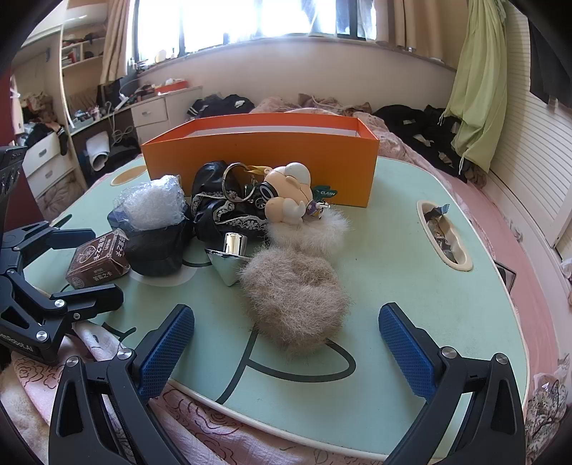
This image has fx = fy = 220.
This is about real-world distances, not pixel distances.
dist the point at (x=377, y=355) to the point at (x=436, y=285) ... 3.5in
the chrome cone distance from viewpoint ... 5.2in
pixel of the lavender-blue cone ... not in frame
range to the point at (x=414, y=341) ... 3.0in
